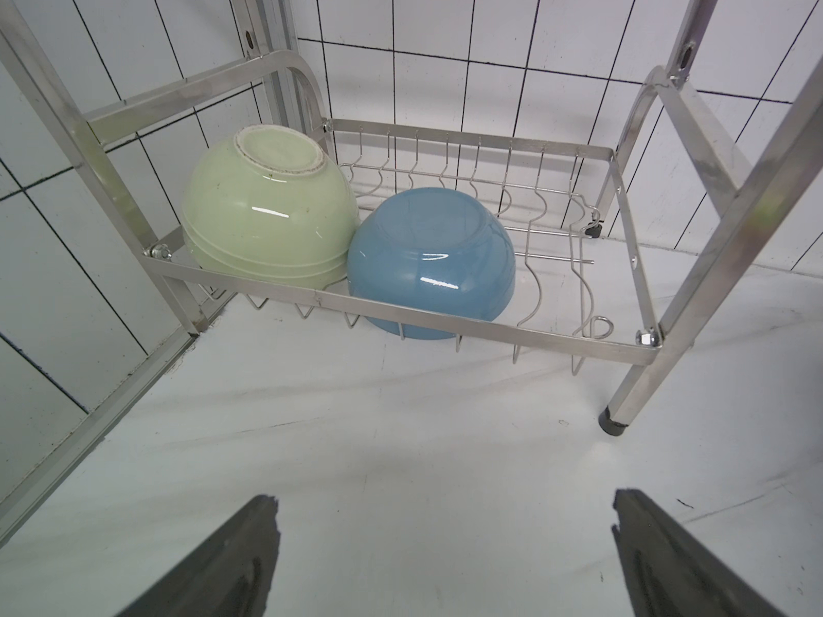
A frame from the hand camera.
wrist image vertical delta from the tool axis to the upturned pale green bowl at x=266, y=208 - 4.9 cm up
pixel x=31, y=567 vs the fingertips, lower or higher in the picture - Lower
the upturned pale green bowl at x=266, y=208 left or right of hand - Left
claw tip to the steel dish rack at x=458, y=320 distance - 9.3 cm
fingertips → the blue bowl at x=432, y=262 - 11.4 cm
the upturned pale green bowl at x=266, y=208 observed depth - 18.4 cm
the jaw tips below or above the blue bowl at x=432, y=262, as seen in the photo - Below
